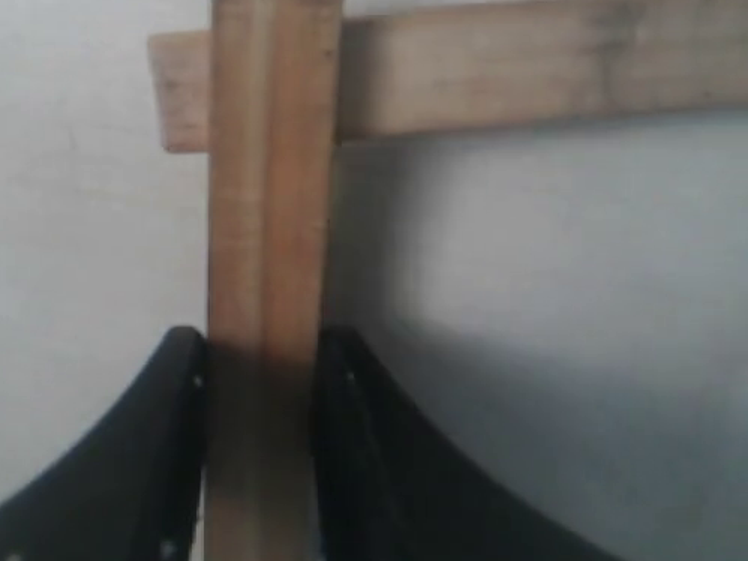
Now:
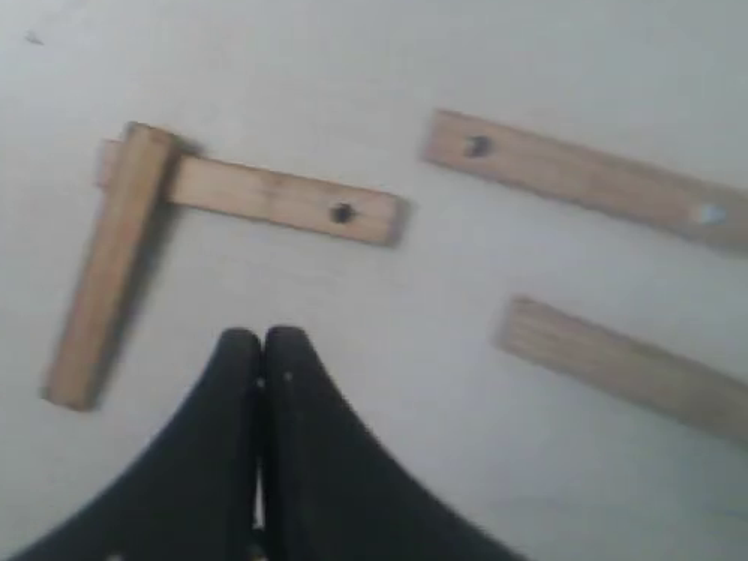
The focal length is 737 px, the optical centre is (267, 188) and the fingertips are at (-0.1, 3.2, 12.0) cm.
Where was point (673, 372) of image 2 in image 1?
out of view
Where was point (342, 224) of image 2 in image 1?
out of view
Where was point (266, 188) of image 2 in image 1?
[592, 37]
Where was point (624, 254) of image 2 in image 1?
out of view
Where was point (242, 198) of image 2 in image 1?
[533, 81]
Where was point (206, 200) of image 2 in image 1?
[446, 110]
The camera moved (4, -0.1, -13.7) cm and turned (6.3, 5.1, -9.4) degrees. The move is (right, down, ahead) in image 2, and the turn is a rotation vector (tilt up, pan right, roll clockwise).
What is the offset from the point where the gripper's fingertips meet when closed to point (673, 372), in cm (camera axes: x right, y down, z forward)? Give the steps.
Match in image 1: out of view, so can't triangulate
Estimated depth ≈ 24.0 cm
Right of the camera ≈ 13.0 cm
Down from the camera ≈ 5.9 cm
From the fingertips = (right, down, depth) − fingertips = (13.0, 5.9, 24.0) − (-0.1, 3.2, 12.0) = (13.1, 2.7, 12.0) cm
Between the fingers? no
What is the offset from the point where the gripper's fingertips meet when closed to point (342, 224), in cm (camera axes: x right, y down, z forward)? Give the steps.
Match in image 1: out of view, so can't triangulate
Estimated depth ≈ 24.8 cm
Right of the camera = (x − centre x) × depth ÷ focal length = (342 − 267) × 24.8 ÷ 737 = 2.5 cm
Down from the camera = (y − centre y) × depth ÷ focal length = (224 − 188) × 24.8 ÷ 737 = 1.2 cm
From the fingertips = (right, down, depth) − fingertips = (2.5, 1.2, 24.8) − (-0.1, 3.2, 12.0) = (2.6, -2.0, 12.8) cm
Between the fingers? no
